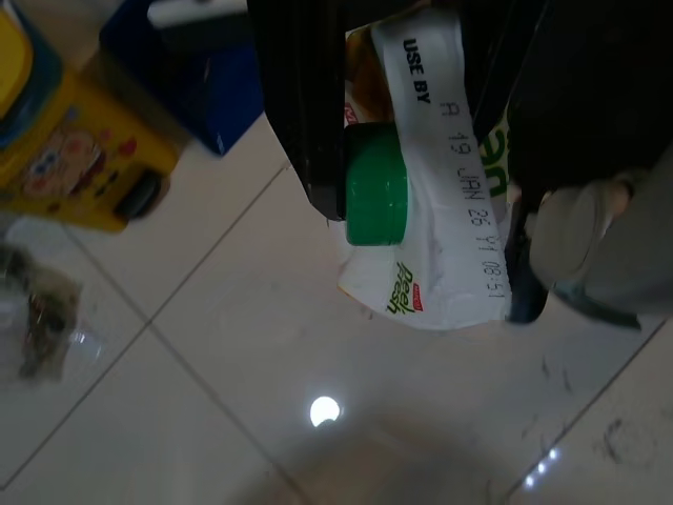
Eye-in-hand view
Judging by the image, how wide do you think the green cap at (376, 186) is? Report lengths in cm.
Around 1.1 centimetres, I'd say.

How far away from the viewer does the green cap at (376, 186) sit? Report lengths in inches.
The green cap at (376, 186) sits about 3.1 inches away.

